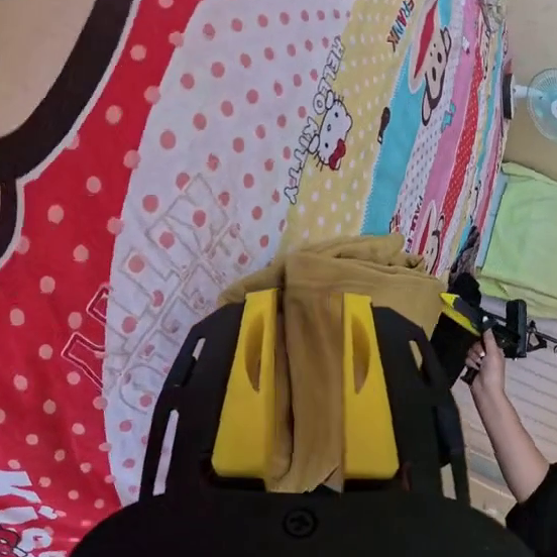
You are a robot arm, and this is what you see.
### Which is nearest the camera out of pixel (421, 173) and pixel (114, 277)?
pixel (114, 277)

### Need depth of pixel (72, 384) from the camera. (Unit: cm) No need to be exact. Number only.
12

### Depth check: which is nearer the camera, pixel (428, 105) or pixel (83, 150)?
pixel (83, 150)

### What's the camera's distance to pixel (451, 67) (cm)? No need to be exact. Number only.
37

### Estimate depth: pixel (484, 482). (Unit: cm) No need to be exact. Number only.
125

